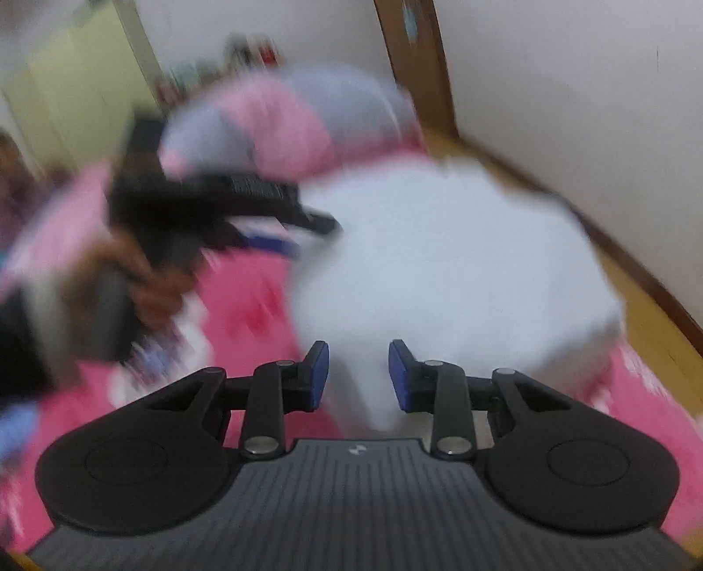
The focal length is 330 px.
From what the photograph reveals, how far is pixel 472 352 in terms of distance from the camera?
16.5 centimetres

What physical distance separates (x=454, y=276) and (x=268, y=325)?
1.205ft

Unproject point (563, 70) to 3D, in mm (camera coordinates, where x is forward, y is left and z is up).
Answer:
(807, -704, 702)

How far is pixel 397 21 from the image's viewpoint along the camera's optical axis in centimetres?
156.5

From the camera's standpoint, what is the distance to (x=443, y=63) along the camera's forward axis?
4.937 feet

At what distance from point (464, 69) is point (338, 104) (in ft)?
3.536

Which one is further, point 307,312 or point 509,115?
point 509,115

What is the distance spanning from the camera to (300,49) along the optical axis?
192.5 centimetres

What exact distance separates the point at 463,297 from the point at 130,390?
0.591 meters

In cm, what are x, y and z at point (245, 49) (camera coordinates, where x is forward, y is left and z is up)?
(180.8, 79.4, 156.7)

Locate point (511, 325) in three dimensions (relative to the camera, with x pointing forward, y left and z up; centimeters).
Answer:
(17.3, -8.7, -2.9)

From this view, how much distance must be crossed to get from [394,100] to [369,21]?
1852mm

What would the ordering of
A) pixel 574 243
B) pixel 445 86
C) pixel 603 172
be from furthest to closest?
pixel 445 86 > pixel 603 172 > pixel 574 243

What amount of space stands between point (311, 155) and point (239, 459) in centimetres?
72.0

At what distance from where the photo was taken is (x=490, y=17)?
0.965m

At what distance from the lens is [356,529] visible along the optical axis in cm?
3.8

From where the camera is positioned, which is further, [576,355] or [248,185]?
[248,185]

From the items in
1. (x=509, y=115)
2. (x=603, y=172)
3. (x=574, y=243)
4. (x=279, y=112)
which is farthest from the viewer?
(x=509, y=115)

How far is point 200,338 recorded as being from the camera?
0.517 m

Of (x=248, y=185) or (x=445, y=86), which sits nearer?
(x=248, y=185)

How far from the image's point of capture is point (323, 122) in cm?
70.1

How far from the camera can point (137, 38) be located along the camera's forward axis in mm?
1356

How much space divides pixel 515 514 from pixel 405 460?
0.023 metres
